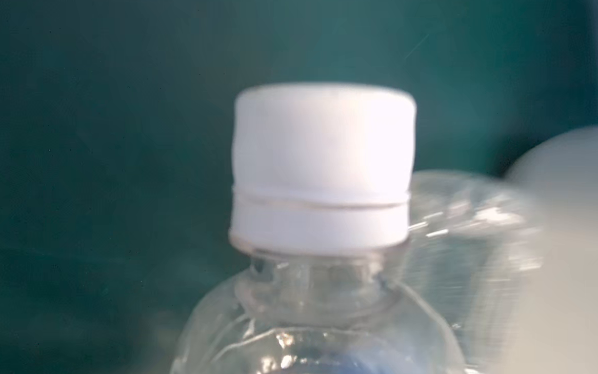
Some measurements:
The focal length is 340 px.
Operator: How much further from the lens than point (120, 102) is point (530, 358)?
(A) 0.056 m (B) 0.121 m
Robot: (B) 0.121 m
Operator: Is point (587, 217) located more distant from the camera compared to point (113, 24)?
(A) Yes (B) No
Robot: (A) Yes
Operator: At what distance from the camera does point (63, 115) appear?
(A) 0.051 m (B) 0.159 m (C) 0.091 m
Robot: (C) 0.091 m
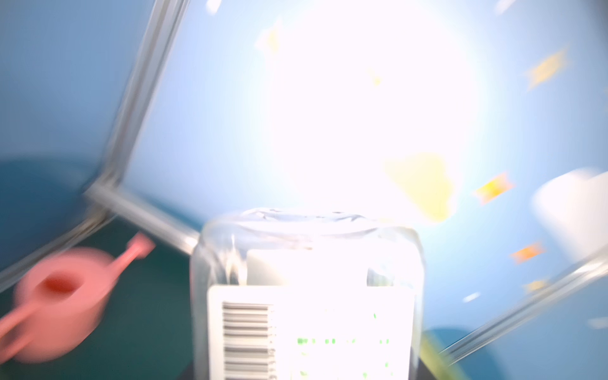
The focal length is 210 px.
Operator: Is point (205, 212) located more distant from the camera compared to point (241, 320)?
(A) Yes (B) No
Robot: (A) Yes
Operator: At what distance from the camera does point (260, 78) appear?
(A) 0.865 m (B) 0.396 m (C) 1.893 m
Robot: (B) 0.396 m
